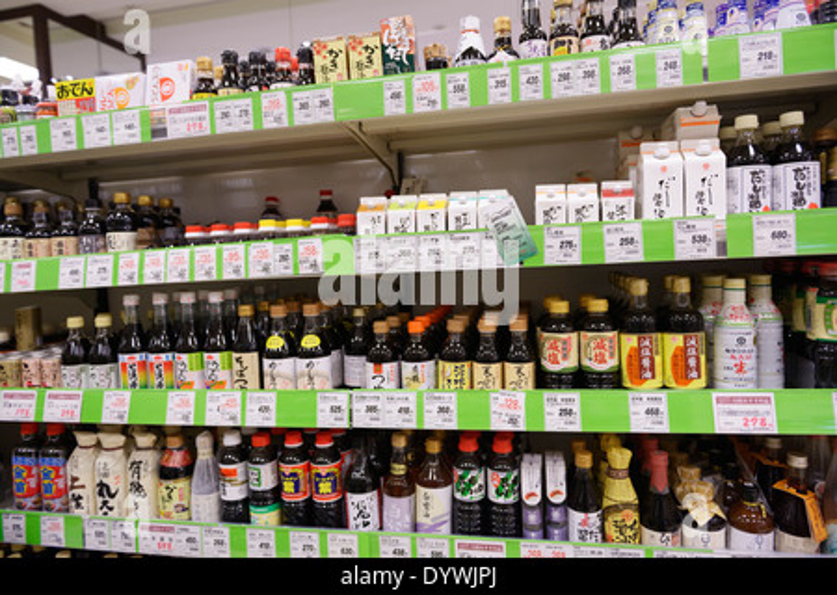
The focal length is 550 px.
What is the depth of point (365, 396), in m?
1.283
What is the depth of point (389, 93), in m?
1.242
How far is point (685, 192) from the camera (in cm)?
118.5
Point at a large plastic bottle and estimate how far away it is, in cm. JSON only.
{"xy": [503, 489], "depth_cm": 130.1}
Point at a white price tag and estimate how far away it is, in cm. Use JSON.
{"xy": [744, 413], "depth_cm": 113.4}
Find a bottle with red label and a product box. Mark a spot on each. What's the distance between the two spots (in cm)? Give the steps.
Bottle with red label: at (26, 469), depth ≈ 154.7 cm
Product box: at (659, 181), depth ≈ 119.1 cm
Offset across the image ≈ 178.1 cm
Depth offset = 154.7 - 119.1 = 35.6 cm
Distance = √(offset across the image² + depth offset²) = √(178.1² + 35.6²) = 181.6 cm
